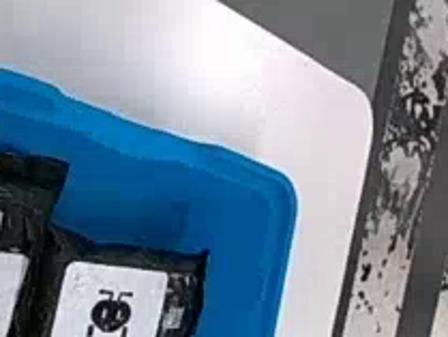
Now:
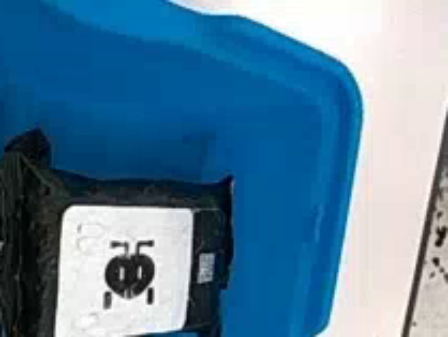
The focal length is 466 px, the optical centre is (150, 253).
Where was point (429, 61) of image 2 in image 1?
[346, 149]
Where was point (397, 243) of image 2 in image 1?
[320, 288]
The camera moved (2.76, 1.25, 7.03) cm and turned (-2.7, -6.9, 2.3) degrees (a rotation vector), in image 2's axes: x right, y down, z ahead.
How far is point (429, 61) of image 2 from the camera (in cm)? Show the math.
Same point in image 1: (346, 149)
Lens distortion: small
Corrected for the turn = (346, 149) rotated by (2.7, 6.9, -2.3) degrees = (414, 109)
Parallax in y = 109 − 61 = 48 px
Pixels from centre = 109 − 253 = -144 px
Depth = (focal length × move down − pixels from centre × move ahead) ÷ parallax = (466 × 1.25 − (-144) × 7.03) ÷ 48 = (582.5 − (-1012.32)) ÷ 48 = 1594.82 ÷ 48 = 33.2 cm
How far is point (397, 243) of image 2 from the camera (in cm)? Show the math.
Same point in image 1: (320, 288)
Lens distortion: small
Corrected for the turn = (320, 288) rotated by (2.7, 6.9, -2.3) degrees = (387, 259)
Parallax in y = 259 − 243 = 16 px
Pixels from centre = 259 − 253 = 6 px
Depth = (focal length × move down − pixels from centre × move ahead) ÷ parallax = (466 × 1.25 − 6 × 7.03) ÷ 16 = (582.5 − 42.18) ÷ 16 = 540.32 ÷ 16 = 33.8 cm
